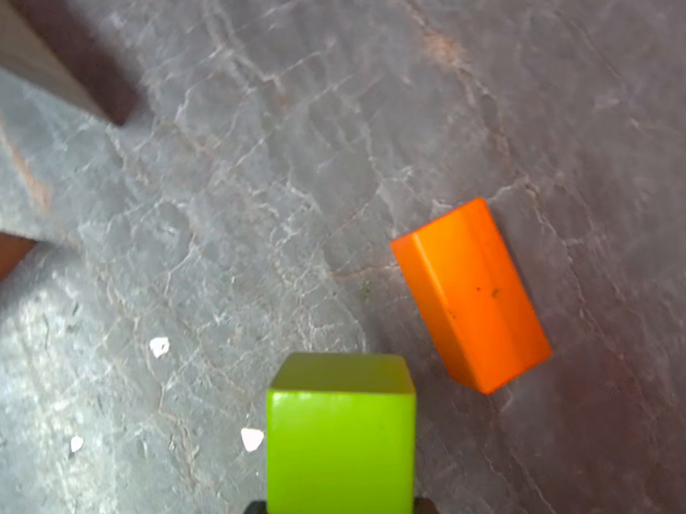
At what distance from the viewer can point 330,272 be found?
0.568 ft

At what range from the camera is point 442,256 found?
0.151 meters

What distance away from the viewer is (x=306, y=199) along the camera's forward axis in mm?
174

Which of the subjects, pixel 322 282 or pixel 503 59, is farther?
pixel 503 59

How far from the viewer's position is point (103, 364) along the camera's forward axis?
156 millimetres

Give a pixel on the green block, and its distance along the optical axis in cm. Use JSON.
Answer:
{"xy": [341, 436], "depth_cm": 8.2}

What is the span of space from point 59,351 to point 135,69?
0.103m

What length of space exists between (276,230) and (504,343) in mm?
94

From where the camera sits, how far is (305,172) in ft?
0.574

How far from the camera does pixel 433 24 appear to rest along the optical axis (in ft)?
0.623

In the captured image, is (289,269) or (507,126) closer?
(289,269)

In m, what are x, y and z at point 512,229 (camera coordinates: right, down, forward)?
(0.073, -0.010, 0.189)

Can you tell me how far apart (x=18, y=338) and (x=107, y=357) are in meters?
0.031

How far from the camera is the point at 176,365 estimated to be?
16.0 centimetres

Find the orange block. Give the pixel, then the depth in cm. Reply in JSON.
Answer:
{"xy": [469, 295], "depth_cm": 15.1}

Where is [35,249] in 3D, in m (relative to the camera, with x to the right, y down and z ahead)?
(-0.113, -0.002, 0.155)

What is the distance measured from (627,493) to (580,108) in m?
0.162

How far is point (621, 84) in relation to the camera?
0.204m
